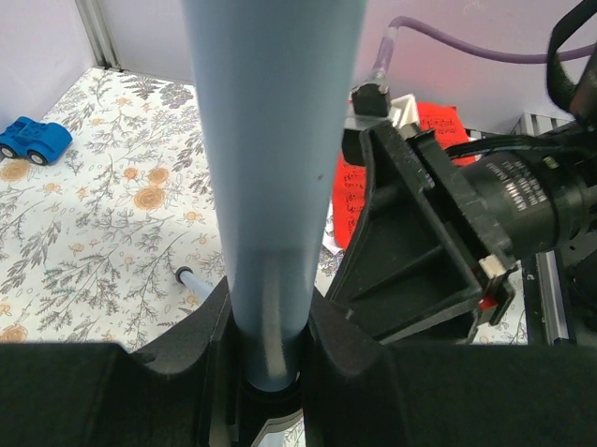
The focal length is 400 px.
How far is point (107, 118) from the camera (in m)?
0.623
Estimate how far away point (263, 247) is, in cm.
7.4
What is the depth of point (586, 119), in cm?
18.0
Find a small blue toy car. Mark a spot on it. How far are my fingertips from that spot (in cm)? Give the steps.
Where the fingertips would meet: pixel (269, 280), depth: about 14.9 cm
Small blue toy car: pixel (32, 140), depth: about 54.7 cm
Forward = object depth - fingertip depth = 54.7 - 14.9 = 39.8 cm
Right of the fingertips: about -33.1 cm
Down from the fingertips: about -14.1 cm
Straight-line distance = sqrt(forward^2 + right^2 + down^2) = sqrt(39.8^2 + (-33.1)^2 + (-14.1)^2) = 53.7 cm
